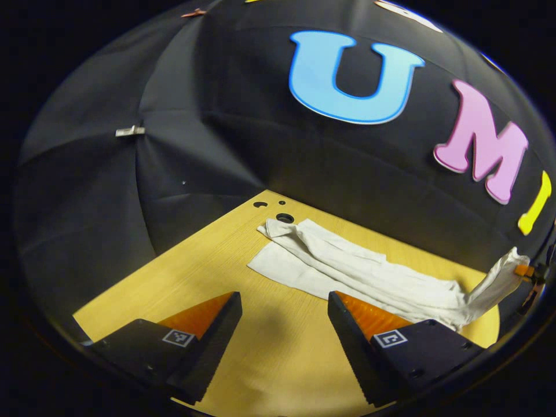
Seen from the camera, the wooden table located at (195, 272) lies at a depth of 31.6 centimeters.
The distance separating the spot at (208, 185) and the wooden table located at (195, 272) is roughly 45.2 centimeters.
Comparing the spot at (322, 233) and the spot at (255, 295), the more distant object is the spot at (322, 233).
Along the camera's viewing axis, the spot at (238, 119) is 51.0 centimeters out.
